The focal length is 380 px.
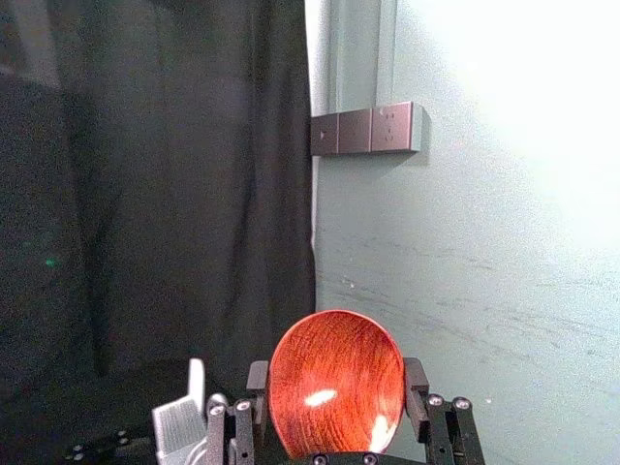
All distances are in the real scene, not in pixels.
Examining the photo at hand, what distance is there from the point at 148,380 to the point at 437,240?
0.629 meters

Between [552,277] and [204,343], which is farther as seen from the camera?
[204,343]

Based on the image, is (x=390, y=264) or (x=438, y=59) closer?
(x=438, y=59)

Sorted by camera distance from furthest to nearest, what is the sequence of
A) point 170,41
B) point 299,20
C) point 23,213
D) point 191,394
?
point 299,20
point 170,41
point 23,213
point 191,394

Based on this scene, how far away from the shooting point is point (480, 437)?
0.679m

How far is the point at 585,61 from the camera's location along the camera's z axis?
0.524 m

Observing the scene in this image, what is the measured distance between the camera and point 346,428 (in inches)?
6.05

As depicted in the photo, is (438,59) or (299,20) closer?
(438,59)

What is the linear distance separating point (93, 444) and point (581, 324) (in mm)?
652

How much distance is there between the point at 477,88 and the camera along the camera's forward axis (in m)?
0.632

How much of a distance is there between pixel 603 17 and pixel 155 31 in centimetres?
72.4

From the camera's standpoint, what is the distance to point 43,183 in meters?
0.656

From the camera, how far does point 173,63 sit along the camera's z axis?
747 mm

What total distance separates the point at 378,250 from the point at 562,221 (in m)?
0.341

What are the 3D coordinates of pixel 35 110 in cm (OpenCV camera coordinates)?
(-45.8, -20.5, 63.1)

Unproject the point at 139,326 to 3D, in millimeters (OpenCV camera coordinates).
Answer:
(-360, 199, 806)

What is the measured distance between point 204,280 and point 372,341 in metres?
0.749

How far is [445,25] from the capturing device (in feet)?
2.168

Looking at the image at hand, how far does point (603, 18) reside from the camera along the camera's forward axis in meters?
0.507

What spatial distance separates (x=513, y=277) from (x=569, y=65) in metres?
0.323

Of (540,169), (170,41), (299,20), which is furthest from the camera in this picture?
(299,20)

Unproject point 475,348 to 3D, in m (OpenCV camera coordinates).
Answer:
(0.294, 0.204, 0.673)

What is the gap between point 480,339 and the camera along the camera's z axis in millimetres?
665
